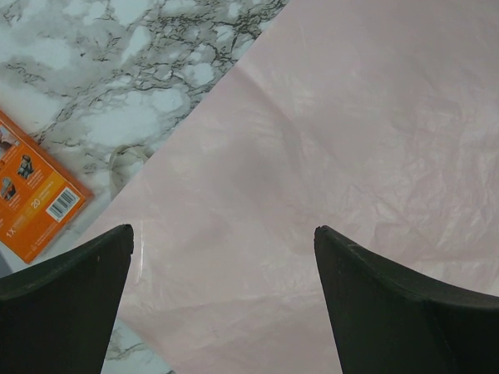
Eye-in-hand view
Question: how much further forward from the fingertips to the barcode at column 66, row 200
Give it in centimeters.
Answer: ~12.2 cm

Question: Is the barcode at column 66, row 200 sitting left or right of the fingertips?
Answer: Left

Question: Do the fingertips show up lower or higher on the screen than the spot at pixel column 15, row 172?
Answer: Lower

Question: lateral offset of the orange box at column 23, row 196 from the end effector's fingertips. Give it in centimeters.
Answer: Left by 20.9 cm

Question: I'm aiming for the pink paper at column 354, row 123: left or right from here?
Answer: Right

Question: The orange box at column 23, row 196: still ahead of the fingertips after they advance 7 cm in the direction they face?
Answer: Yes

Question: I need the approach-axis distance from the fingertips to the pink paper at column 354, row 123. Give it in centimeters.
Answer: ~18.8 cm

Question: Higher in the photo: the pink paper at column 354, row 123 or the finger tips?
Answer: The pink paper at column 354, row 123

